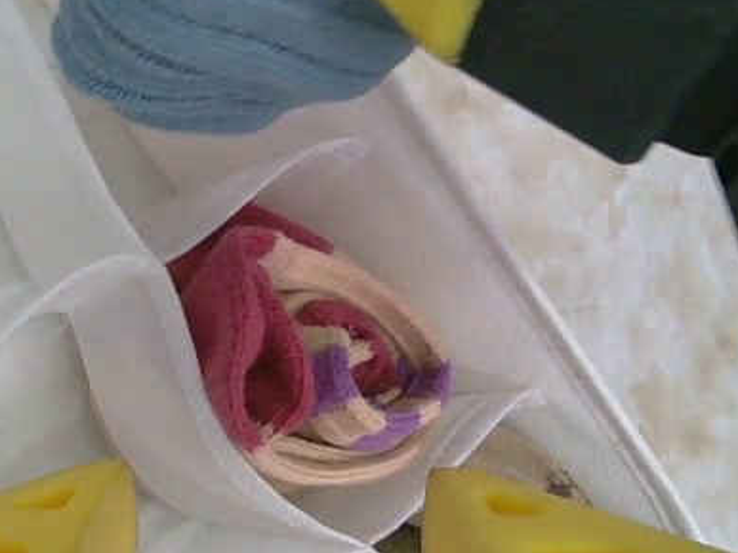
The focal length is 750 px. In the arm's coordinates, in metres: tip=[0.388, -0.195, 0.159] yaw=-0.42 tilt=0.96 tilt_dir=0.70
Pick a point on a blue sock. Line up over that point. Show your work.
Blue sock: at (208, 16)
Spot straight below the gripper: (8, 507)
Offset right in the picture ≈ -0.015 m (measured parallel to the ground, though from here the point appears right of the landing spot)
Offset up in the picture ≈ 0.067 m
Picture right, in the arm's axes = (cos(yaw), sin(yaw)) = (cos(-0.42), sin(-0.42)) = (0.913, -0.408)
Picture up, in the arm's axes = (-sin(yaw), cos(yaw)) = (0.408, 0.913)
Move = offset right · picture right + offset up · picture up = -0.015 · (0.913, -0.408) + 0.067 · (0.408, 0.913) = (0.014, 0.067) m
Target = tip + move = (0.388, -0.195) + (0.014, 0.067) = (0.402, -0.128) m
Distance to move = √(0.014² + 0.067²) = 0.068 m
Lined up before moving (within 0.02 m)? 0.068 ≥ 0.02, so no
